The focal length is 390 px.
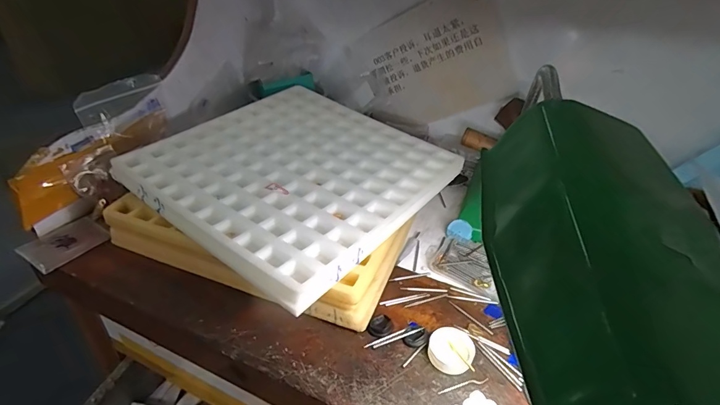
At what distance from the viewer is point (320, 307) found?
1.012ft

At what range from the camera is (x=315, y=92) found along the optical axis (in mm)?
544

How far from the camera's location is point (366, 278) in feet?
1.015

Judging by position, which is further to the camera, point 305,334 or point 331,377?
point 305,334

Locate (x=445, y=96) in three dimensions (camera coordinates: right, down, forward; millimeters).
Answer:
(119, -148, 542)

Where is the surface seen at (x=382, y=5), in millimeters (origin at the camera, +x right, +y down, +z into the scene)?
(30, -262, 518)

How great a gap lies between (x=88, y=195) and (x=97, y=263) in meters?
0.084

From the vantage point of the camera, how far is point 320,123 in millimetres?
475

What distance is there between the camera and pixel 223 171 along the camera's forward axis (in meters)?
0.382

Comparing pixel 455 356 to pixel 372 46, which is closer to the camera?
pixel 455 356

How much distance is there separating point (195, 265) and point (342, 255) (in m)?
0.140

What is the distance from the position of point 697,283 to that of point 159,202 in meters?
0.360

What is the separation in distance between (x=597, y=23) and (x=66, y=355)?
1.707m

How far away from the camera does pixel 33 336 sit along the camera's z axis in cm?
131.5

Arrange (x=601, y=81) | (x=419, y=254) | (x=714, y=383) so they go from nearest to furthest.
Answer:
1. (x=714, y=383)
2. (x=419, y=254)
3. (x=601, y=81)

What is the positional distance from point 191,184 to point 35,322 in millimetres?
1431

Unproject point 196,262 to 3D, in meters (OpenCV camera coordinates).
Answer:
(-0.143, 0.052, 0.342)

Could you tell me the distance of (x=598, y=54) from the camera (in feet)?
1.514

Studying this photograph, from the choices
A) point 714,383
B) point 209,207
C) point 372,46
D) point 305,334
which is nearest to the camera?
point 714,383

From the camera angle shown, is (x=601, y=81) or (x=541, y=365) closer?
(x=541, y=365)

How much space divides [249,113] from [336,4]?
8.52 inches

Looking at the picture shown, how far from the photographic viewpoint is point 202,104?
514 millimetres

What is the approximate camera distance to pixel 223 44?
51.3 cm
